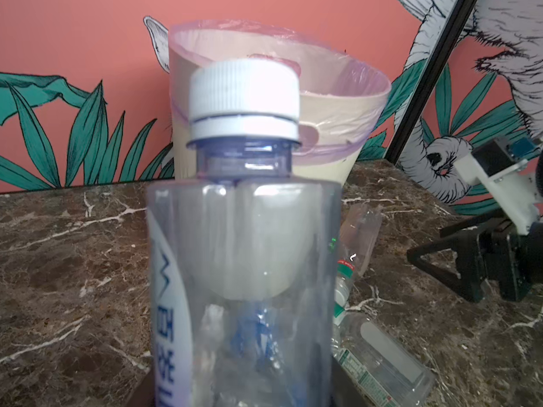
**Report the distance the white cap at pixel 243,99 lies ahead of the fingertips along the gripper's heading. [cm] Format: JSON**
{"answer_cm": 0.5}

